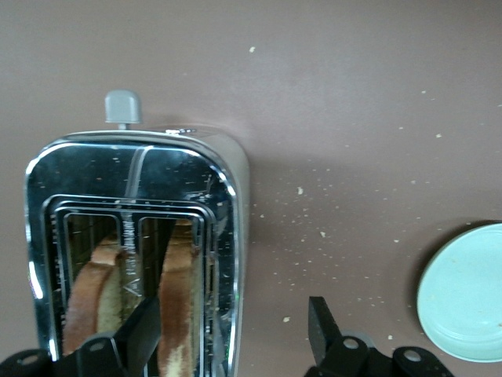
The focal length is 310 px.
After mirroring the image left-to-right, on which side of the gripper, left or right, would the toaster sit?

right

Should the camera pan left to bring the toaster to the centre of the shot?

yes

